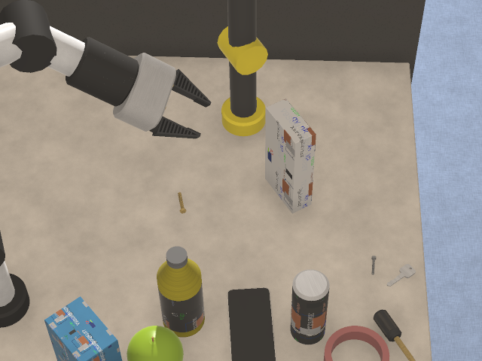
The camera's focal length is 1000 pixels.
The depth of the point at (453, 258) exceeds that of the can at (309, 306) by 1.10 m.
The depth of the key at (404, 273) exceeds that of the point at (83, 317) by 0.23 m.
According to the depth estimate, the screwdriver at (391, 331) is 1.51 m from the camera.
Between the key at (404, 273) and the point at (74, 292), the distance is 0.52 m.
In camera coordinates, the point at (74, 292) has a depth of 1.59 m.
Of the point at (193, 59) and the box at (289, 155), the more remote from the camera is the point at (193, 59).
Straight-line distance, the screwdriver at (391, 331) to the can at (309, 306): 0.16 m.
